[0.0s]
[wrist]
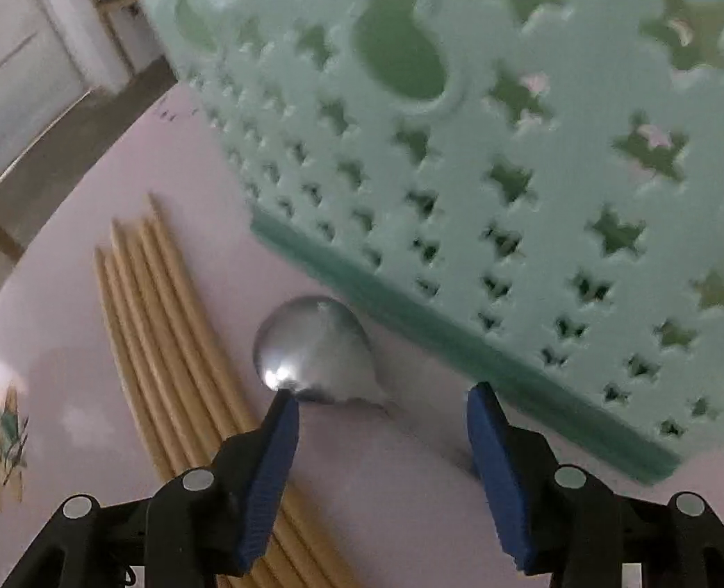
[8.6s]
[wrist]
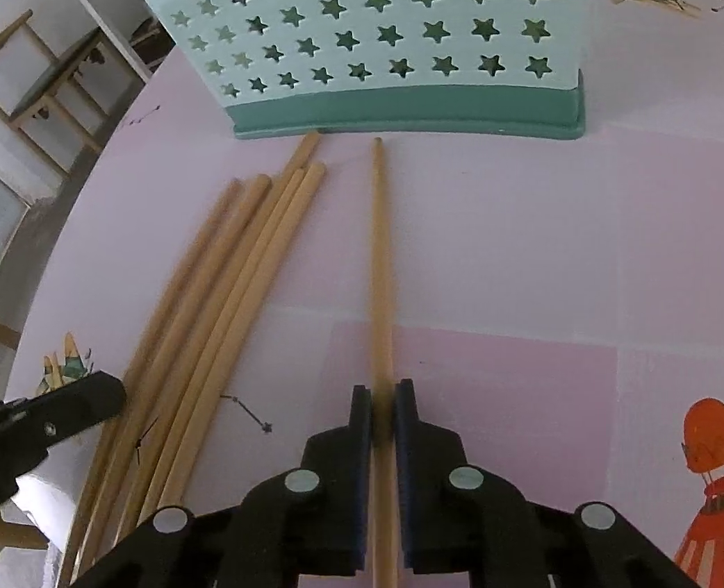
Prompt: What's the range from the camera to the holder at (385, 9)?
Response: 131 millimetres

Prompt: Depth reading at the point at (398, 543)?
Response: 106 millimetres

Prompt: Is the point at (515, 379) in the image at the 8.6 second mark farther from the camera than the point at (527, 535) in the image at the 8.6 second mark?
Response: yes

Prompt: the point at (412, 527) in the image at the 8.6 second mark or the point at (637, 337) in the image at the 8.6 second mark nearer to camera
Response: the point at (412, 527) in the image at the 8.6 second mark

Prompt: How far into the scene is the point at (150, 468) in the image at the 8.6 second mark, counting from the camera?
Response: 145 millimetres

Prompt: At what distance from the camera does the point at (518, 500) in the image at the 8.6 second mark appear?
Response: 69 millimetres

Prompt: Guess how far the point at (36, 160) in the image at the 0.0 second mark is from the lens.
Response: 1309 millimetres

